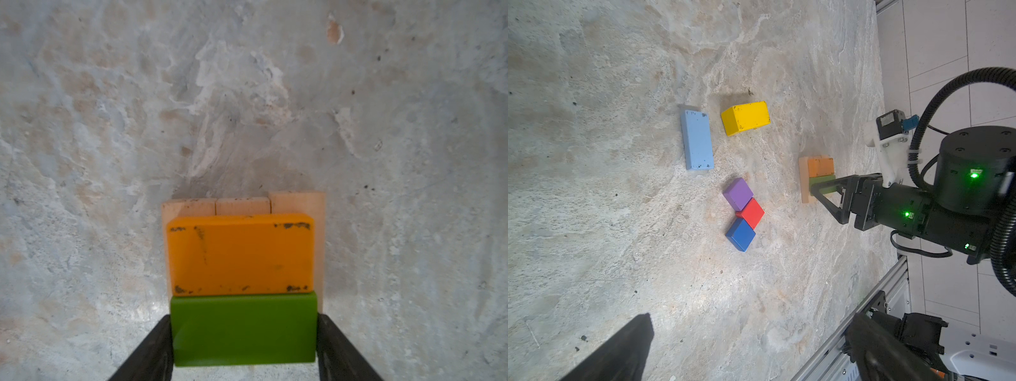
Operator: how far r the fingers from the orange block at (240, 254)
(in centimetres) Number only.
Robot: 3.4
